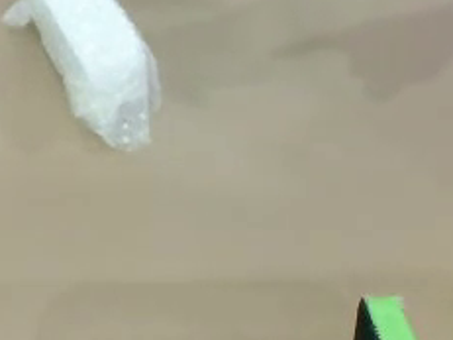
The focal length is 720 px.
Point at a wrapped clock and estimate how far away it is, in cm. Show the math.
Pixel: (85, 32)
Endpoints: (49, 58), (122, 9)
Size in the image = √((122 - 49)² + (58 - 9)²) = 88 px
True size ≈ 7.1 cm
Depth = focal length · true size / size in the image = 720 · 7.1 / 88 = 58.1 cm
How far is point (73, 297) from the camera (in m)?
0.516
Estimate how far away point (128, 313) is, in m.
0.510
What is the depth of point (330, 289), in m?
0.515
